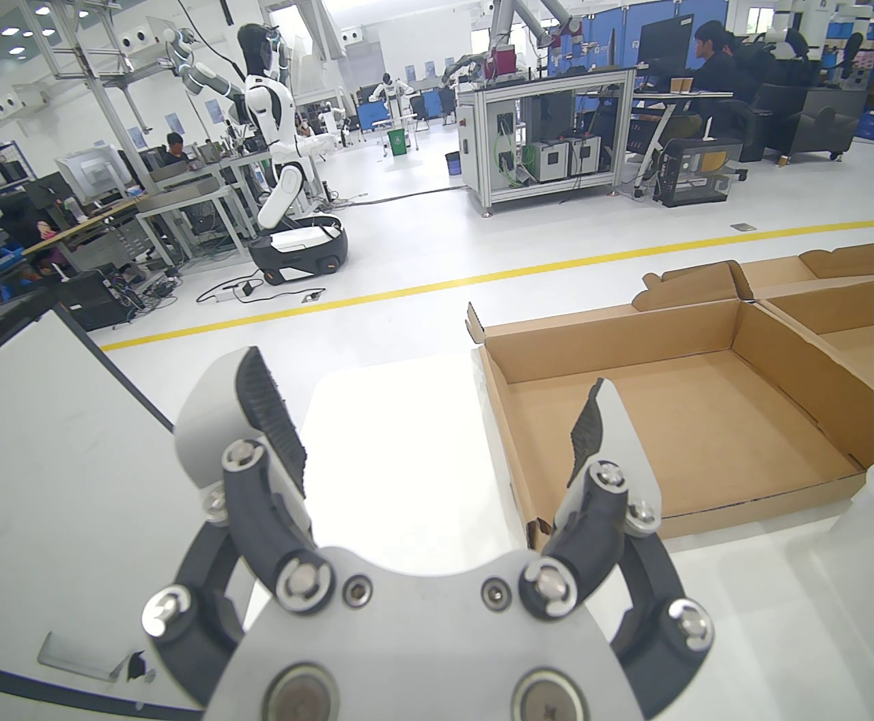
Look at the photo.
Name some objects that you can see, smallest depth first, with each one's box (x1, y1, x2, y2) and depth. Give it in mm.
open cardboard box: [467, 298, 874, 548]; 317 mm
black computer monitor: [638, 14, 694, 76]; 2077 mm
white humanoid robot: [165, 24, 347, 285]; 2314 mm
black computer tower: [653, 139, 746, 207]; 2343 mm
metal frame workbench: [457, 68, 636, 217]; 2344 mm
black computer tower: [53, 270, 132, 331]; 2352 mm
white computer monitor: [56, 145, 132, 203]; 2705 mm
blue trash bin: [445, 152, 462, 176]; 4030 mm
white humanoid robot: [369, 72, 414, 119]; 5406 mm
blue partition panel: [421, 89, 442, 119]; 5493 mm
green trash bin: [387, 128, 407, 156]; 5543 mm
blue partition panel: [358, 102, 389, 130]; 5806 mm

